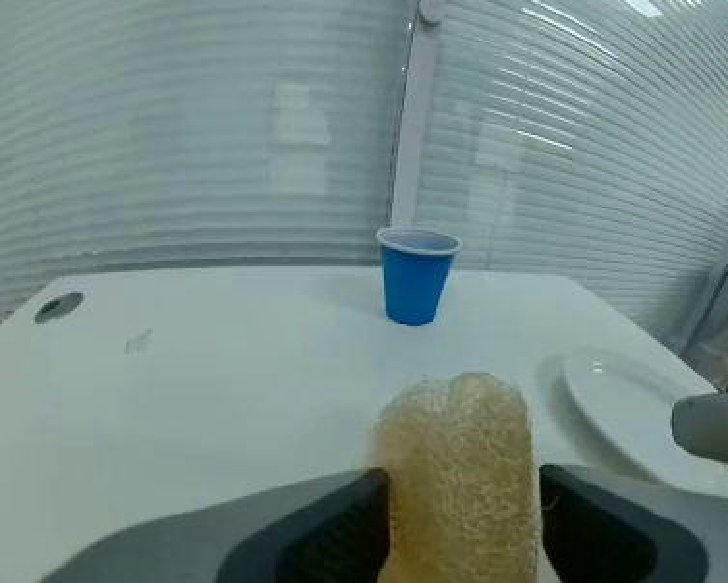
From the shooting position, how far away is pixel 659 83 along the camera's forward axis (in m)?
0.305

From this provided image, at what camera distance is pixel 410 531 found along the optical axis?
0.089 meters

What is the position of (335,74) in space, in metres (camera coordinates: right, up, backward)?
(-0.052, 0.275, -0.343)

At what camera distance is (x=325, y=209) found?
42.3 centimetres

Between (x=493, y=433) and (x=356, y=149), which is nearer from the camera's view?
(x=493, y=433)

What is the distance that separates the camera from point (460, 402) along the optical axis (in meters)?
0.100

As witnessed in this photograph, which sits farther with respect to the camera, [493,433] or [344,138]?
[344,138]

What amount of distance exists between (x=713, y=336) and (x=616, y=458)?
139.4cm

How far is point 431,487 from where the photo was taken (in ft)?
0.296

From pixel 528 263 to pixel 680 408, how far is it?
1.527 ft

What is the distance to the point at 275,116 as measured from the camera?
0.365 metres

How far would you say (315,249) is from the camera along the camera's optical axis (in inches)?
17.62

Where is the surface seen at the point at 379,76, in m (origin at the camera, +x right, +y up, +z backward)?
(0.004, 0.280, -0.344)

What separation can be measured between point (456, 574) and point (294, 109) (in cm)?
45.9

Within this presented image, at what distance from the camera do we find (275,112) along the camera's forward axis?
363mm

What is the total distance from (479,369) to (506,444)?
0.124 metres

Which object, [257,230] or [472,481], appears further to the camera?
[257,230]

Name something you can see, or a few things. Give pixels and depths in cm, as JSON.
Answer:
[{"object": "sponge", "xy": [460, 510], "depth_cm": 8.2}]
